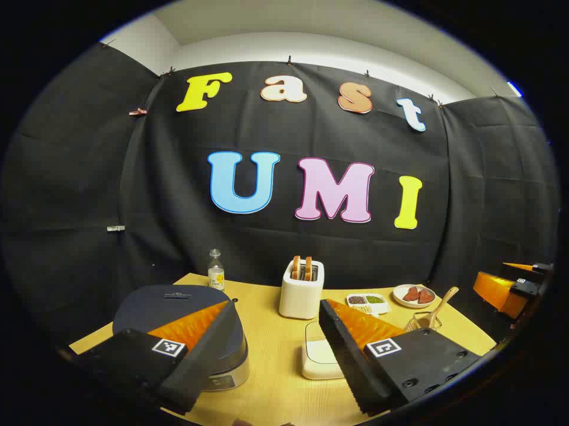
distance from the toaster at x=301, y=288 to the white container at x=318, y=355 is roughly 23 cm
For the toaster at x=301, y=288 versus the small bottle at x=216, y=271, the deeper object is the small bottle.
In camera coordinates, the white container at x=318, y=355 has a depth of 31 cm.
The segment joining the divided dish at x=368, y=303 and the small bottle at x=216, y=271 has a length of 58 cm.
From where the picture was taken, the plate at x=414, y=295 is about 56 cm away.
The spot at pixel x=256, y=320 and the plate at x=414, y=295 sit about 61 cm from each other.
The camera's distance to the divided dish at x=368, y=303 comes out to 58 cm.
